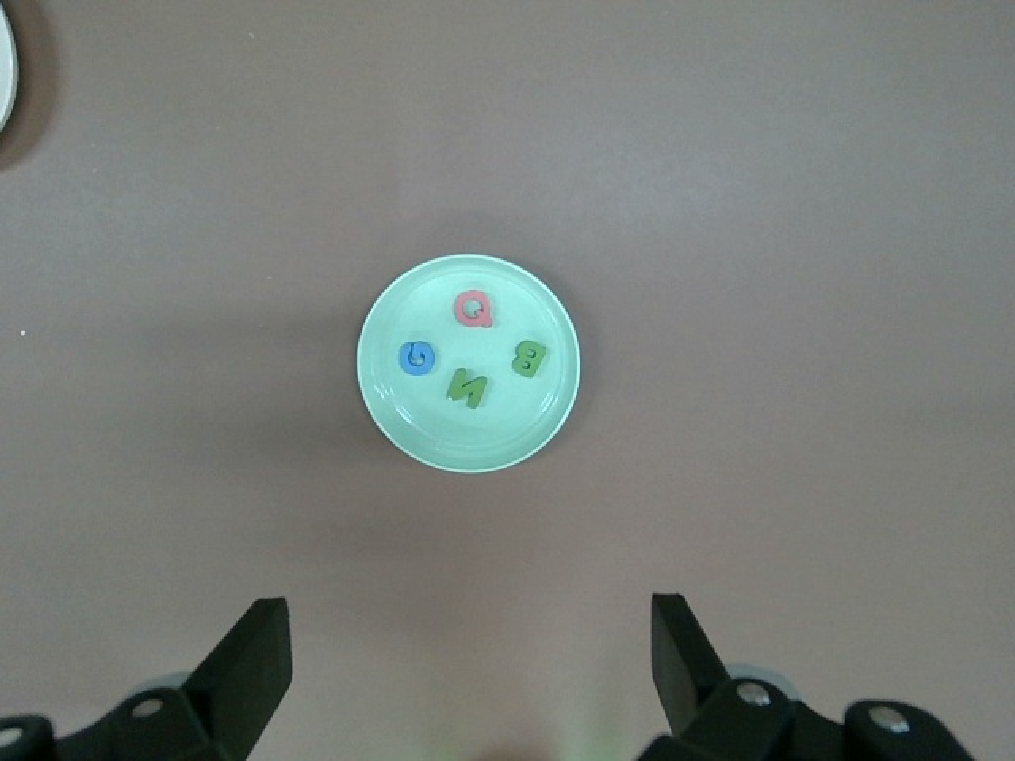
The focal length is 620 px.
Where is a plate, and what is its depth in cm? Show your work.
Location: (467, 357)
Opposite edges: (357, 363), (579, 363)
Size in the image = 579 - 357 = 222 px
Physical size ≈ 19.8 cm
Depth = focal length × physical size / size in the image = 620 × 19.8 / 222 = 55.3 cm
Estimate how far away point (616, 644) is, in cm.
63.7
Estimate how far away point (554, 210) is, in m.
0.538
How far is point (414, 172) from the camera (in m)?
0.533
